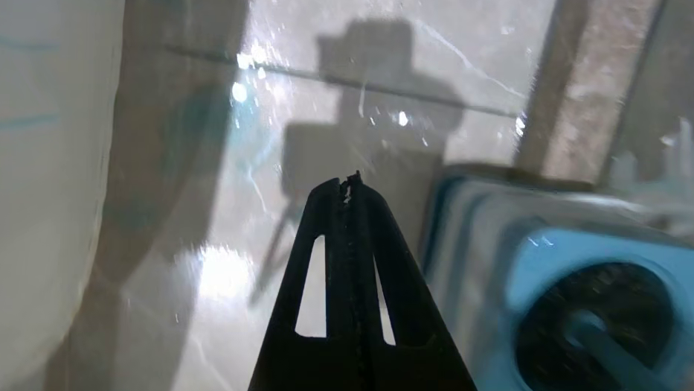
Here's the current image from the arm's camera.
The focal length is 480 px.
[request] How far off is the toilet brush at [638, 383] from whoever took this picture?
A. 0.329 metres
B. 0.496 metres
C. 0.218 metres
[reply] C
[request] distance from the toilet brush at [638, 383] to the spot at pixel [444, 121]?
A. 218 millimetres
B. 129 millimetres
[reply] A
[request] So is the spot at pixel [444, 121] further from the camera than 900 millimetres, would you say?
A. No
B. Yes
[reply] A
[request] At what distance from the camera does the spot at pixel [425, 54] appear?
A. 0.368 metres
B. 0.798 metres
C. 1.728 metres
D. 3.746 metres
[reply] A
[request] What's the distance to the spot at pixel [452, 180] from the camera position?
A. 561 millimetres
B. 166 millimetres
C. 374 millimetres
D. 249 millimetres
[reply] C
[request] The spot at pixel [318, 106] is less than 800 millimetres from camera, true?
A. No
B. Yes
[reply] B
